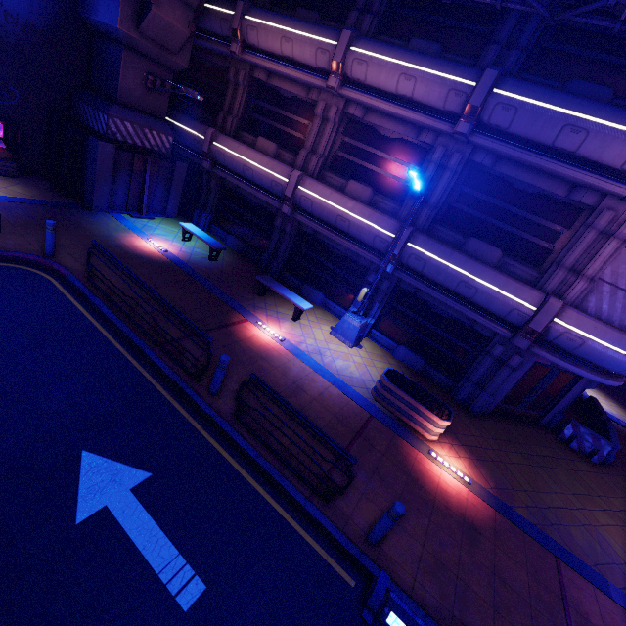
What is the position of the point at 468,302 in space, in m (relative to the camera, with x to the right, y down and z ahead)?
(5.20, -0.34, 10.50)

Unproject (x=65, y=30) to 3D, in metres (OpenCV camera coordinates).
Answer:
(-9.74, -11.08, 12.29)

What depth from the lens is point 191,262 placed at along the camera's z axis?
12.6 meters

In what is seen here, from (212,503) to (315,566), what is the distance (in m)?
2.00

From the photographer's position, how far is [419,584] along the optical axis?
5387mm

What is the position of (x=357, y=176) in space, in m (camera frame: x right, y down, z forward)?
(1.77, -5.42, 12.42)

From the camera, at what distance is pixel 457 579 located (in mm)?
5734

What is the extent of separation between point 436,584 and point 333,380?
201 inches

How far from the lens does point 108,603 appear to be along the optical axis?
3.88m

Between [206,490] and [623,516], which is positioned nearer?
[206,490]

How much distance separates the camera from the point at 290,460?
21.3ft

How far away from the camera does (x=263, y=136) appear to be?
560 inches

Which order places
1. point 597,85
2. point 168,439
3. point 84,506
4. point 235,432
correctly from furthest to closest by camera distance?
1. point 597,85
2. point 235,432
3. point 168,439
4. point 84,506

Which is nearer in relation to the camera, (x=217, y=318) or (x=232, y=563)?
(x=232, y=563)

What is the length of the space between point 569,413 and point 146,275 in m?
19.5

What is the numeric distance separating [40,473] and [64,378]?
6.80 feet

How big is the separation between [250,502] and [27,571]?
299 cm

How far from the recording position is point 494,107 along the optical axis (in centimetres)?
886

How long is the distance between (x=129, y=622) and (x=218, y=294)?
8.67m

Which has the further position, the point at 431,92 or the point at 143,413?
the point at 431,92

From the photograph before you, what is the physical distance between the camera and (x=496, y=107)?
29.0ft

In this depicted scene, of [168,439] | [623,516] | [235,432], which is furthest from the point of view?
[623,516]

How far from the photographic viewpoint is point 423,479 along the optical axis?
7520 millimetres
